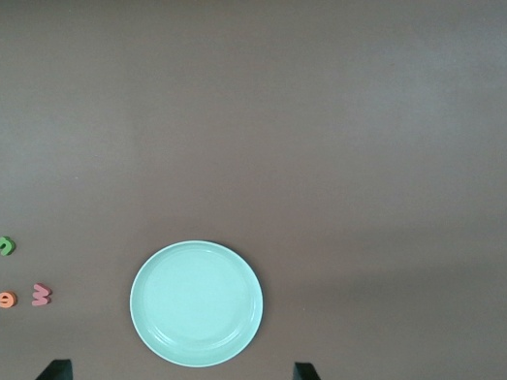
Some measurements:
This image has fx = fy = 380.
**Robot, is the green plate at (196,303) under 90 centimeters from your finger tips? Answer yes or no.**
Yes.

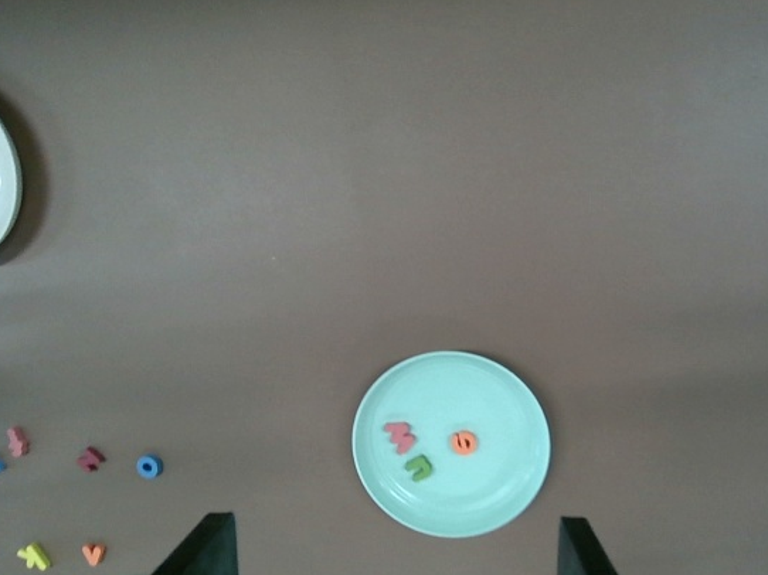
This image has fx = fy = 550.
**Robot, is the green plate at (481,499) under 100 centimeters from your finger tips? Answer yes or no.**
Yes.

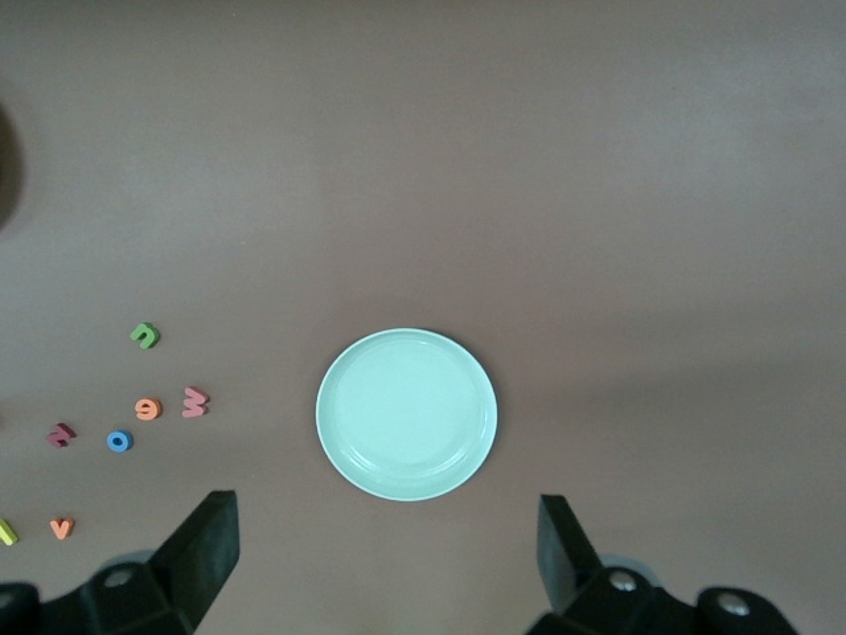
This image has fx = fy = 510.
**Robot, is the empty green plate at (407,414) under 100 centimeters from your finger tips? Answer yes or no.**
Yes.

